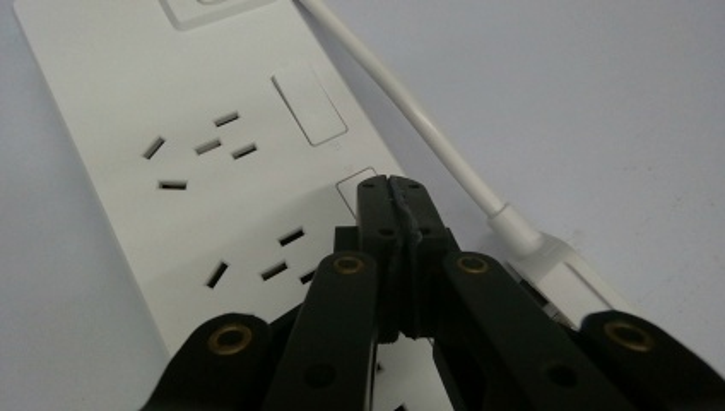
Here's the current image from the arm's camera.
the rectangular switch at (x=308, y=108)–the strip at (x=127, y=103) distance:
6 cm
